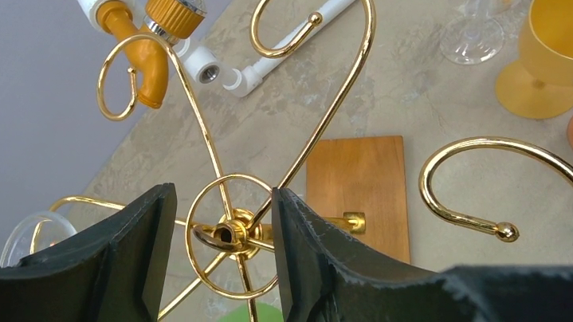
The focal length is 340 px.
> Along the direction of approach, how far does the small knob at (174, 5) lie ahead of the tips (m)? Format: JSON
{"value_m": 0.13}
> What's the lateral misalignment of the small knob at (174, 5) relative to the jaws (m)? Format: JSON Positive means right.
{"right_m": -0.04}
